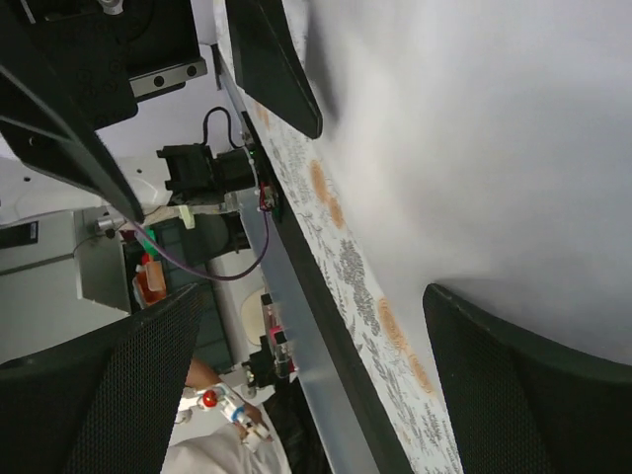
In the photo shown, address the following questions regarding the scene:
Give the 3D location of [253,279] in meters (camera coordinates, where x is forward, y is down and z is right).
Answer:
(2.700, 0.268, -0.438)

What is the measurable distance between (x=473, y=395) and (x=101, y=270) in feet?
3.545

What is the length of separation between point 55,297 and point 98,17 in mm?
3414

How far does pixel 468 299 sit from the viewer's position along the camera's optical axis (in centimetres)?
13.5

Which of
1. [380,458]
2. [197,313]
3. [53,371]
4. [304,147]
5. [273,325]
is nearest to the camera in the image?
[53,371]

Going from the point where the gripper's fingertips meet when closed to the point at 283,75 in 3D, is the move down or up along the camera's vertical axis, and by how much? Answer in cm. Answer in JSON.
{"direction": "up", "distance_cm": 10.3}

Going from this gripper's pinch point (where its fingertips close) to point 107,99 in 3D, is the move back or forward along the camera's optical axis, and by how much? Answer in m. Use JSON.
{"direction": "forward", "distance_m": 0.034}

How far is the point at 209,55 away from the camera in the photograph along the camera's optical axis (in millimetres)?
728

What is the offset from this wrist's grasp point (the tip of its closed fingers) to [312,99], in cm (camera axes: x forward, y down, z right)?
(4.3, -9.0, -0.1)

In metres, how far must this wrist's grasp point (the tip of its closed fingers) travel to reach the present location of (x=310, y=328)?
0.460

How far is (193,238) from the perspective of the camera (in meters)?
2.298

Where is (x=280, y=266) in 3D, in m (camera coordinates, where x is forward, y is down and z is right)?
(0.688, 0.044, -0.063)

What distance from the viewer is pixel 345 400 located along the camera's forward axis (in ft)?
1.638

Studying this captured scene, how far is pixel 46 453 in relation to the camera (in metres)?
0.066

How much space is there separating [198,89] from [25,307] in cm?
302.1

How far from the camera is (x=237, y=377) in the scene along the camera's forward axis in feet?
3.936

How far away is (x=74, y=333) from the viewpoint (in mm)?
2843

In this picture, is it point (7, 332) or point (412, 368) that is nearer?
point (412, 368)

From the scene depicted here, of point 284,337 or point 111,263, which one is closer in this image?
point 284,337

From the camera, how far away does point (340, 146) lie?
20.7 centimetres

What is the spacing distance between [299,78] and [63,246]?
3546mm

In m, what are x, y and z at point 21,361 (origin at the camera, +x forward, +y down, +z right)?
(0.075, 0.024, -0.058)

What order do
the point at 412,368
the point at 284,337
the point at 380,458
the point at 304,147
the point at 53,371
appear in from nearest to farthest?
the point at 53,371, the point at 412,368, the point at 304,147, the point at 380,458, the point at 284,337

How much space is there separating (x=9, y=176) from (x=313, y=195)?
33.1cm

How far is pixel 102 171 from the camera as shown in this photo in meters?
0.149

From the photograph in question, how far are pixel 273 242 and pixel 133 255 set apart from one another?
2.545 metres

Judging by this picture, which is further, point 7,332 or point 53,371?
point 7,332
